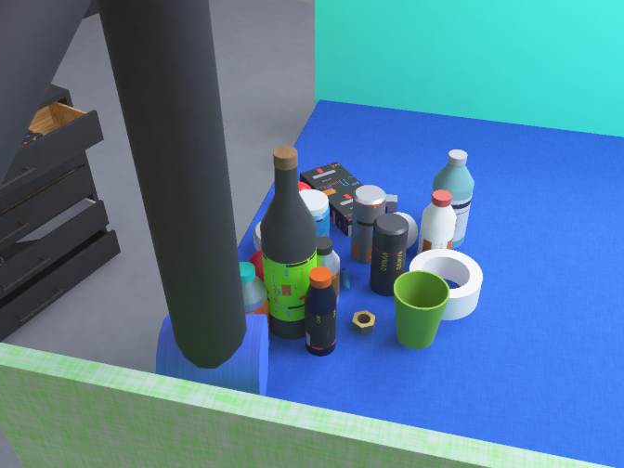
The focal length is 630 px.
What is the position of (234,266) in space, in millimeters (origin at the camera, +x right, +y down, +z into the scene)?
(-70, 30, 576)

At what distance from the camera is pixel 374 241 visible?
95.1 cm

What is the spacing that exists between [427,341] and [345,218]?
0.290 metres

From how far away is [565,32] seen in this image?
4.242 ft

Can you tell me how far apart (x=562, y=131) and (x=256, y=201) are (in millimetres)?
1234

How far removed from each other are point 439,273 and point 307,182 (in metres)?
0.320

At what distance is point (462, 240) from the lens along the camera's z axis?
110.4cm

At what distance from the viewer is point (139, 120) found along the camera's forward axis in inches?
17.93

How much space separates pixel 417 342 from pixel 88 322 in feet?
4.223

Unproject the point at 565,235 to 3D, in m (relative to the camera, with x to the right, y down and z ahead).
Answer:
(0.461, 0.003, 1.123)

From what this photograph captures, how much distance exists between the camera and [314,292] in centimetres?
84.5

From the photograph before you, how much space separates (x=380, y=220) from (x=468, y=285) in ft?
0.557

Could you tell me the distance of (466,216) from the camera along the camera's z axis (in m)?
1.068

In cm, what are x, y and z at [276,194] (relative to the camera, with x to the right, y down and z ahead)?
(-4.6, -5.0, 80.9)

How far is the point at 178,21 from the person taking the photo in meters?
0.410

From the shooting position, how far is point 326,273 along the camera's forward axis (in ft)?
2.758

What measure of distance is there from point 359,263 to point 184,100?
65.5 cm

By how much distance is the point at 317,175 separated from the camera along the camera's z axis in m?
1.209
